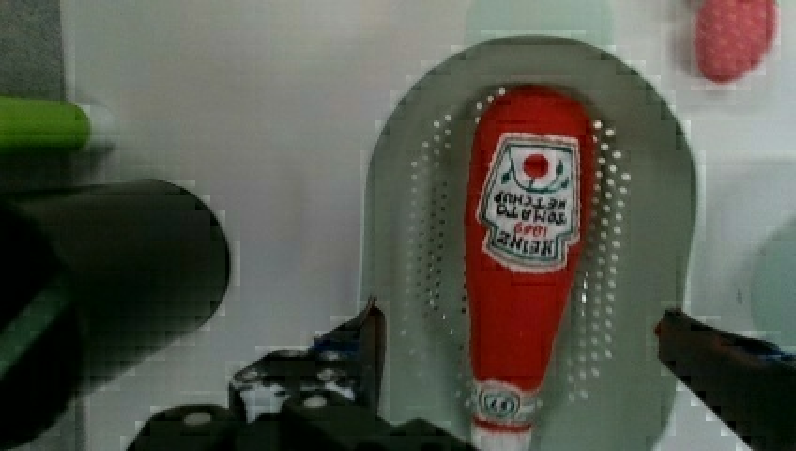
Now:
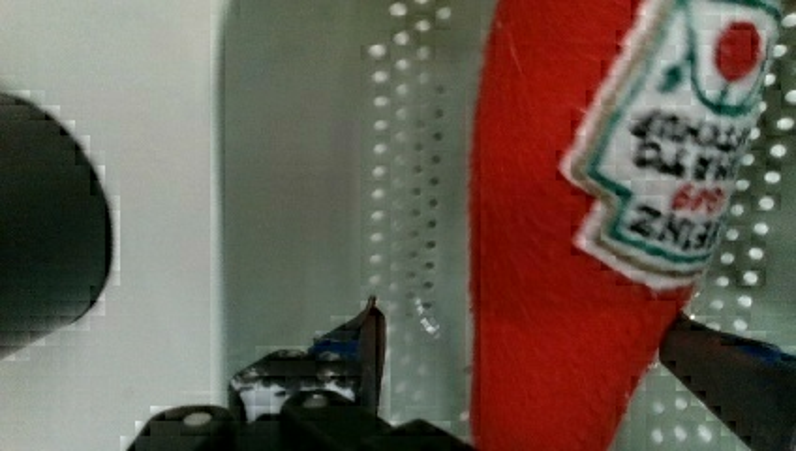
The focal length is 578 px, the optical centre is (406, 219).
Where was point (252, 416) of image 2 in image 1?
on the gripper
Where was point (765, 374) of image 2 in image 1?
on the gripper
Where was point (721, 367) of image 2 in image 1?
on the gripper
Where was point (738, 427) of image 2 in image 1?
on the gripper
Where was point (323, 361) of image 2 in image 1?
on the gripper
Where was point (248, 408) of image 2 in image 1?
on the gripper
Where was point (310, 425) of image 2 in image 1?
on the gripper
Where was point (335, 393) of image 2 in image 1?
on the gripper
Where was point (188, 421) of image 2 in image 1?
on the gripper
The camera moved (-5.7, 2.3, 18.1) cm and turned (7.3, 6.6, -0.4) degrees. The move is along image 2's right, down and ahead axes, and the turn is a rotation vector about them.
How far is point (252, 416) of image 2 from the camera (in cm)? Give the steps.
In image 1: it moves with the camera, so can't triangulate
Estimated depth ≈ 10.8 cm
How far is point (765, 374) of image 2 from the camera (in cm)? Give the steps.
In image 1: it moves with the camera, so can't triangulate
Estimated depth ≈ 12.3 cm
